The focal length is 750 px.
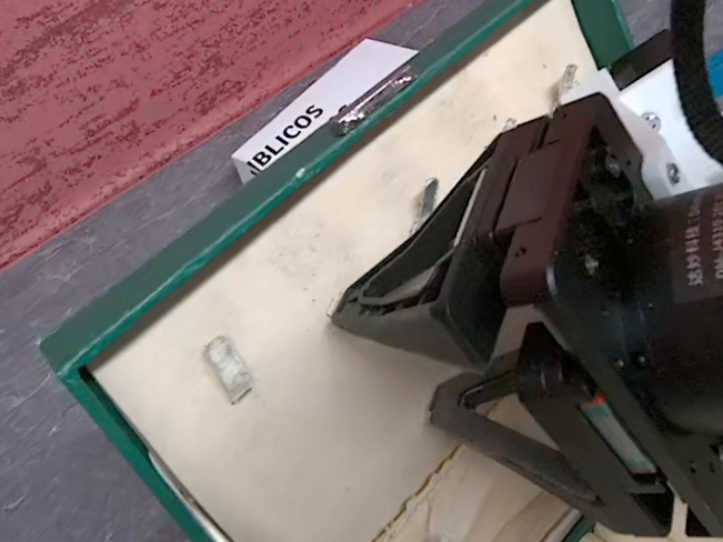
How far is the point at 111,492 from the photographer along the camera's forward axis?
0.436 m

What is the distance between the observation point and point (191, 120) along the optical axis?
0.684 metres

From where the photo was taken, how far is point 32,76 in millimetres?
586

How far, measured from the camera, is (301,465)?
0.262m

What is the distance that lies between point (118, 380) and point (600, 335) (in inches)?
5.40

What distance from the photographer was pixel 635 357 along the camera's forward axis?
0.554 feet

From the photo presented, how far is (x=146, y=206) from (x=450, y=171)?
393 mm

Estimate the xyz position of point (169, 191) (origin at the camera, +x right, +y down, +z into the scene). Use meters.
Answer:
(-0.151, -0.063, 0.618)

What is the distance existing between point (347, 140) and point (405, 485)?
0.406 ft

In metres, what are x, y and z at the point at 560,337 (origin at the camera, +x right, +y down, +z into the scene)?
(0.045, 0.013, 0.165)

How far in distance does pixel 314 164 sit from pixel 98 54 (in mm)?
434

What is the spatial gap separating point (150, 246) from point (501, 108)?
1.181ft

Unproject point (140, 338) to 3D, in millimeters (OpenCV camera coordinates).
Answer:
(-63, 17, 228)

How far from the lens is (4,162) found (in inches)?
23.76

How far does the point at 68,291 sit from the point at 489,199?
445mm

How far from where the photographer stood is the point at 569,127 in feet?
0.607

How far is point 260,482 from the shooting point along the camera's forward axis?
25.4 cm

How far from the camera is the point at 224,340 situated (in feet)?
0.791
